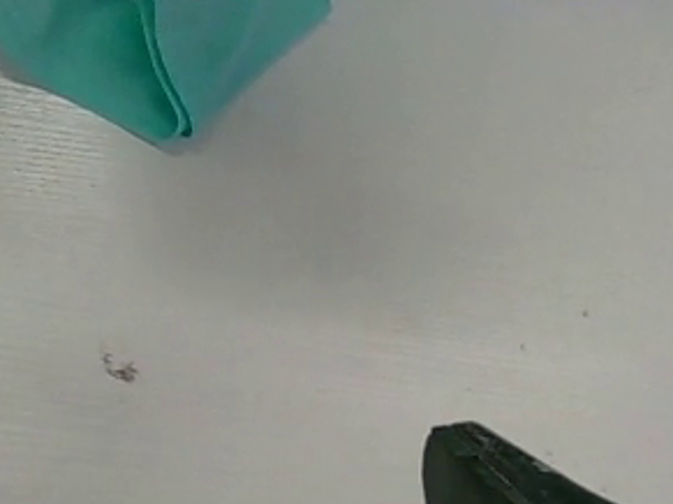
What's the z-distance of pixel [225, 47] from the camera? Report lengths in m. 0.402 m
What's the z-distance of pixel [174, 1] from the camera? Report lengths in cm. 36.1 cm
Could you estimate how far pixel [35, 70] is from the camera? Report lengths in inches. 15.3 in
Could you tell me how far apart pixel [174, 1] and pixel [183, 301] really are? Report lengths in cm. 13.0 cm
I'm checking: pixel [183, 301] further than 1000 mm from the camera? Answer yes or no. No
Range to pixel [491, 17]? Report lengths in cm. 47.6 cm
